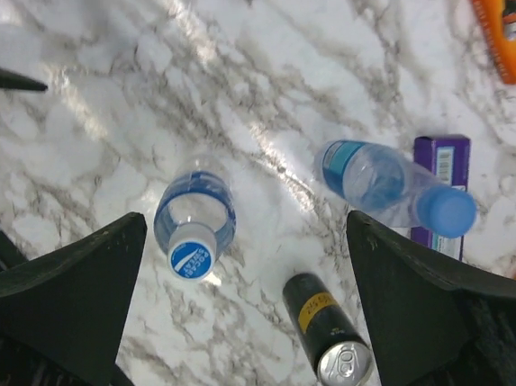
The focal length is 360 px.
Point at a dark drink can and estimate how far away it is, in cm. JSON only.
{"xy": [327, 339], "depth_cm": 32.7}
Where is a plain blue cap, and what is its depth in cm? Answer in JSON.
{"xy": [447, 211], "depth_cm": 22.5}
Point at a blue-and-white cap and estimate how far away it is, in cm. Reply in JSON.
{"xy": [192, 258], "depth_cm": 21.9}
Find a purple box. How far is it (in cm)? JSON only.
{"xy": [441, 163], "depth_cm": 41.2}
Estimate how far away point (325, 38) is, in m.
0.407
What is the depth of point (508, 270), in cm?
49.8
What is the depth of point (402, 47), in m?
0.420
